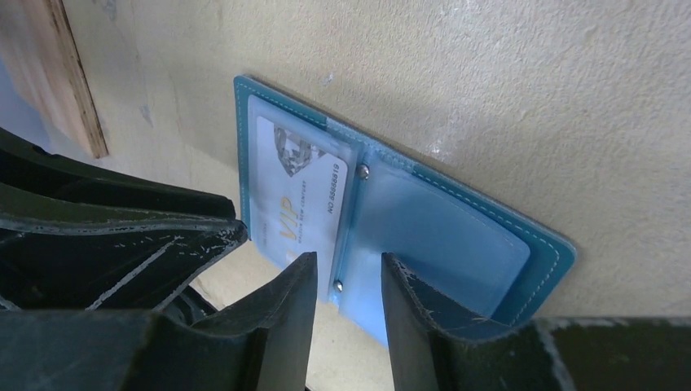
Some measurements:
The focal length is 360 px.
Comparing how far the surface at [627, 149] and the surface at [231, 111] are from the camera, the nearer is the surface at [627, 149].
The depth at the surface at [147, 300] is 157 mm.
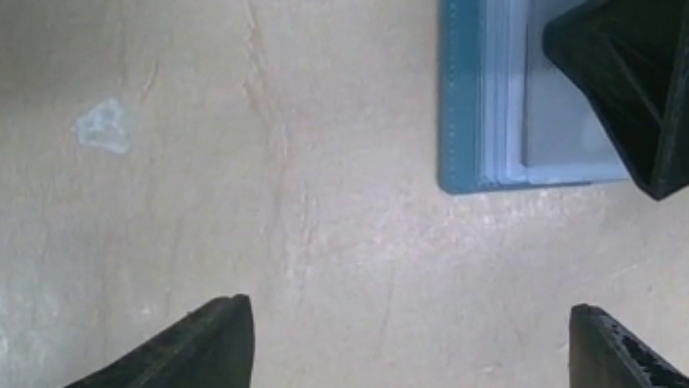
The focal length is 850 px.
Comparing how far the surface at [589, 28] and the surface at [175, 275] are from the camera, the nearer is the surface at [589, 28].
The depth at the surface at [240, 222] is 292 mm.
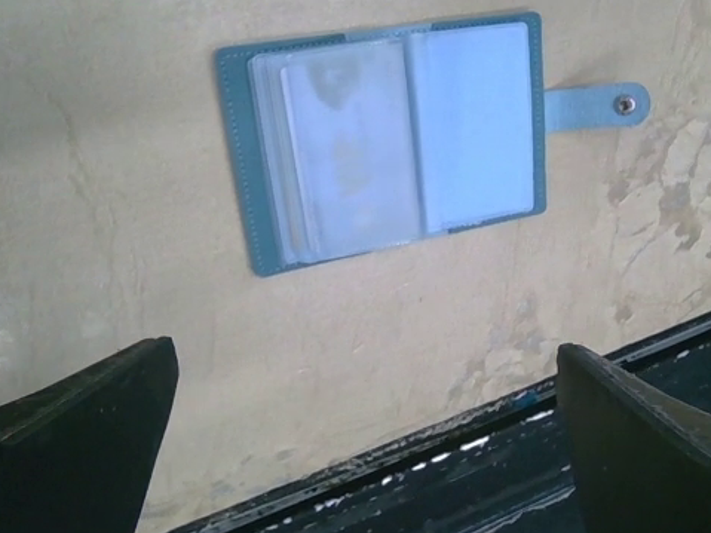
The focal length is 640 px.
The depth at the surface at [478, 60] is 299 mm.
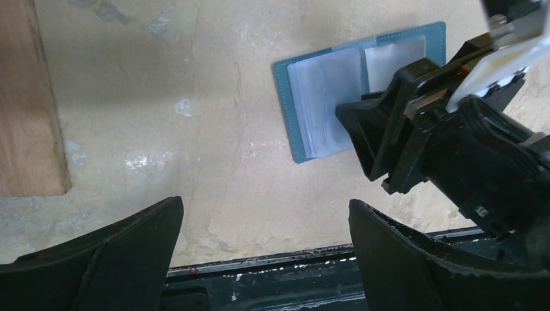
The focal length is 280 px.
The depth at the surface at [415, 280] is 77 mm.
